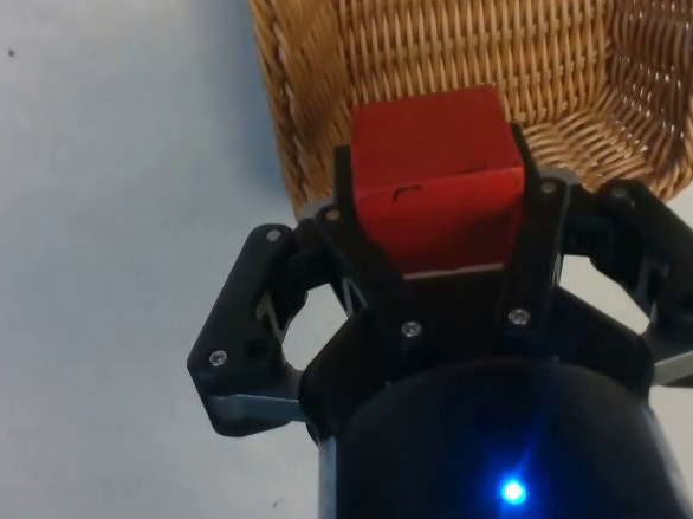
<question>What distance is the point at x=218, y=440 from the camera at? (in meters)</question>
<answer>0.545 meters</answer>
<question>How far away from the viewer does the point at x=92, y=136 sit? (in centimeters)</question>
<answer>37.3 centimeters</answer>
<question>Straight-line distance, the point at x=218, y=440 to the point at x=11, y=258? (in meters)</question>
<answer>0.210 meters</answer>
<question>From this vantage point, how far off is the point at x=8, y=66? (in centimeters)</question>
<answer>34.6 centimeters</answer>
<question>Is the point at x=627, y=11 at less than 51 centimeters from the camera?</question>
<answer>Yes</answer>
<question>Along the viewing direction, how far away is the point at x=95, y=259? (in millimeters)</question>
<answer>424 millimeters</answer>
